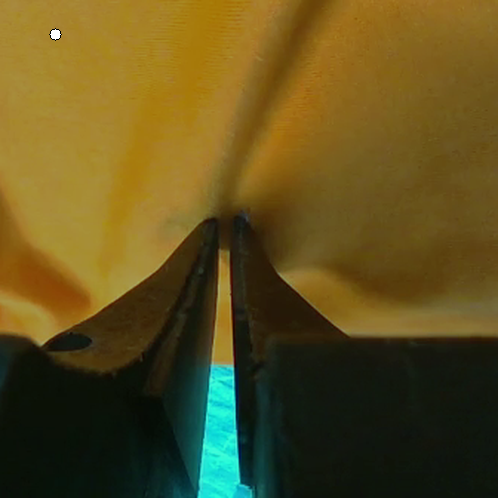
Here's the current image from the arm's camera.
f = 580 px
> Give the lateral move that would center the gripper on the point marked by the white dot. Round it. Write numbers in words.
left three centimetres
